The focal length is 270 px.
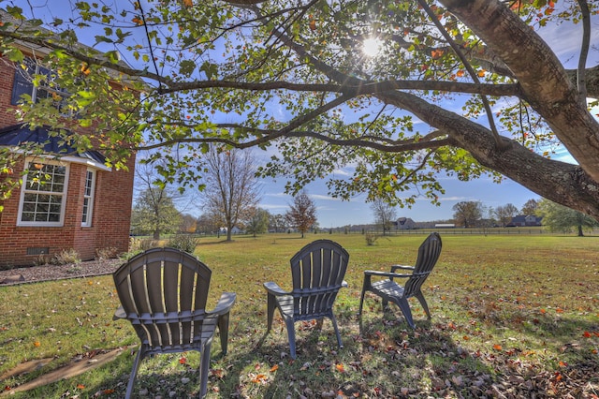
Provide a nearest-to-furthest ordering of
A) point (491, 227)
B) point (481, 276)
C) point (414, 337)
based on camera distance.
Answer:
point (414, 337)
point (481, 276)
point (491, 227)

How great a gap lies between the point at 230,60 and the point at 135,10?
253 centimetres

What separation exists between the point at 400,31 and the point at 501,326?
517 cm

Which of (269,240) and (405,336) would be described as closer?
(405,336)

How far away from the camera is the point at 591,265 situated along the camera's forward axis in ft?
32.8

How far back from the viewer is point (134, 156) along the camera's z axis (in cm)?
1061

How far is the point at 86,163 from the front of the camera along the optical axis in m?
8.78

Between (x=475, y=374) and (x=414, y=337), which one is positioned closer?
(x=475, y=374)

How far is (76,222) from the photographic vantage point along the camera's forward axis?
8781 millimetres

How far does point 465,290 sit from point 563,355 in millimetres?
3176

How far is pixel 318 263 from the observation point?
3293mm

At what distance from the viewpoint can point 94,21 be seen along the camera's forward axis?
3.04 meters

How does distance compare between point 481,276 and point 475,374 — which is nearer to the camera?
point 475,374

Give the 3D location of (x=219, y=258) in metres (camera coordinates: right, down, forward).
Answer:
(-3.71, 2.71, 12.41)

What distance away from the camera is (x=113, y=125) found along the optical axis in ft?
11.1

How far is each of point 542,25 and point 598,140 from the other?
3.60 metres

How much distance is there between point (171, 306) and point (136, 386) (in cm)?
88

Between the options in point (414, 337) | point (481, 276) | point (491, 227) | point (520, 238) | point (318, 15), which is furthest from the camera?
point (491, 227)

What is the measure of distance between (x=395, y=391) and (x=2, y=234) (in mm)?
10716

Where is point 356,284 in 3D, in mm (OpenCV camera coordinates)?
(1444, 2161, 6824)

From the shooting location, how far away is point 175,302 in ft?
8.12

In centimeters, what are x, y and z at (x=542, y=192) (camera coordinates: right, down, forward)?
(246, -7, 271)

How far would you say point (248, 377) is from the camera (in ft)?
8.77
